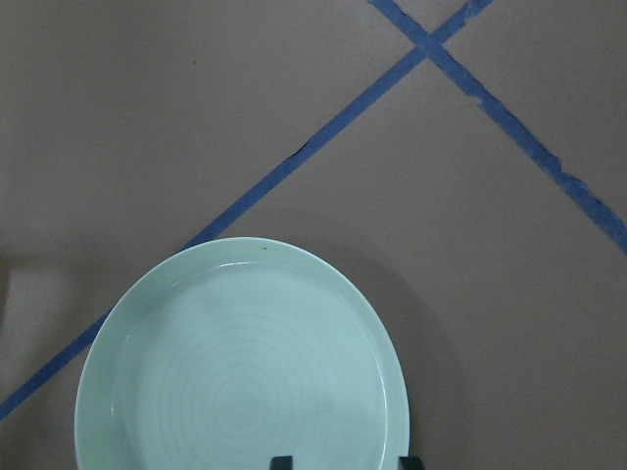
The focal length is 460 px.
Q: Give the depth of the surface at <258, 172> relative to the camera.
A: 27.9 centimetres.
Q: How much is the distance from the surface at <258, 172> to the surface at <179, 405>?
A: 14.4 centimetres.
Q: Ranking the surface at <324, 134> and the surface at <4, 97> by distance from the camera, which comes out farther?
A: The surface at <4, 97>.
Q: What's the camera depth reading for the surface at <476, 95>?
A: 24.8 centimetres.
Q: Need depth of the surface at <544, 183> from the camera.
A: 23.1 centimetres.
